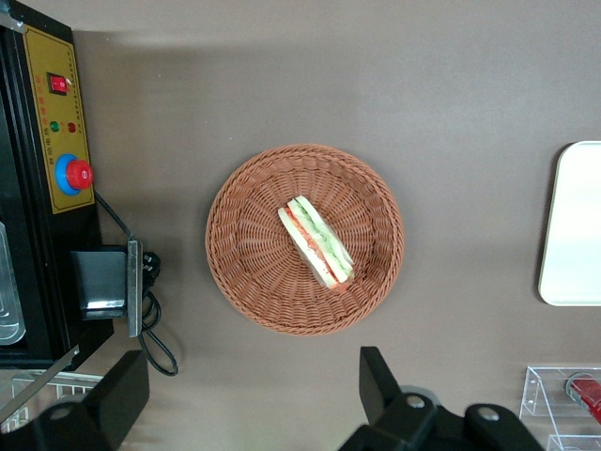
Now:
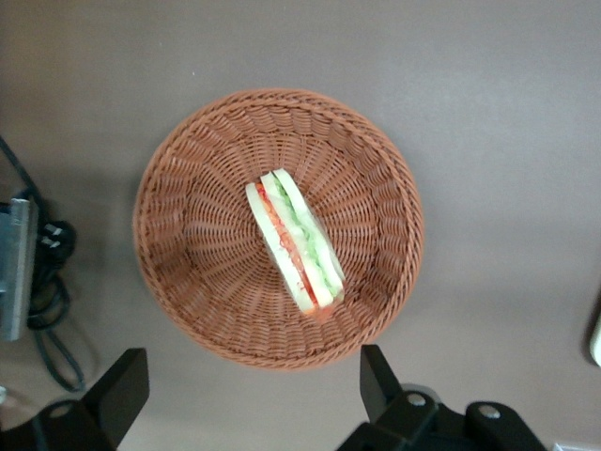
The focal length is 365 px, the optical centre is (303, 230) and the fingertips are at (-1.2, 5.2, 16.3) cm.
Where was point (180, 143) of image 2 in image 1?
[232, 189]
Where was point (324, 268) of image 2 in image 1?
[339, 258]
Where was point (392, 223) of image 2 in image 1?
[381, 221]
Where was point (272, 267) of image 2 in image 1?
[302, 263]
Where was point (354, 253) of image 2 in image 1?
[358, 245]
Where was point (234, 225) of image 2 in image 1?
[272, 237]
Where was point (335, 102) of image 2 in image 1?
[331, 149]
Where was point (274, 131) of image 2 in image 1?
[291, 169]
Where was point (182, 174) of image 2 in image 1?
[233, 208]
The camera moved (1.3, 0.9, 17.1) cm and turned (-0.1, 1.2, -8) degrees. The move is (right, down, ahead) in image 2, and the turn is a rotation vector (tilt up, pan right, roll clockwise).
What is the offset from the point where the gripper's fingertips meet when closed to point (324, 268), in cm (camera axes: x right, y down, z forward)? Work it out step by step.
In image 1: (339, 258)
Lens distortion: small
With the camera's turn undone = (339, 258) rotated by (0.1, -1.2, 8) degrees = (327, 262)
Disparity in y = 262 − 268 = -6 px, too small to triangulate
Depth ≈ 30.9 cm
Right of the camera = (x − centre x) × depth / focal length = (324 − 303) × 30.9 / 365 = 1.8 cm
Down from the camera = (y − centre y) × depth / focal length = (268 − 230) × 30.9 / 365 = 3.2 cm
From the fingertips = (right, down, depth) − fingertips = (1.8, 3.2, 30.9) − (-1.2, 5.2, 16.3) = (3.0, -2.0, 14.6) cm
Would the fingertips close on that exact spot? no
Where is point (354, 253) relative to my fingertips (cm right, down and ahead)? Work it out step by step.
In image 1: (358, 245)
Lens distortion: small
With the camera's turn undone = (358, 245) rotated by (0.1, -1.2, 8) degrees = (348, 251)
Disparity in x = 348 − 354 = -6 px, too small to triangulate
Depth ≈ 40.7 cm
Right of the camera = (x − centre x) × depth / focal length = (354 − 303) × 40.7 / 365 = 5.7 cm
Down from the camera = (y − centre y) × depth / focal length = (253 − 230) × 40.7 / 365 = 2.6 cm
From the fingertips = (right, down, depth) − fingertips = (5.7, 2.6, 40.7) − (-1.2, 5.2, 16.3) = (6.9, -2.6, 24.4) cm
Would the fingertips close on that exact spot? no
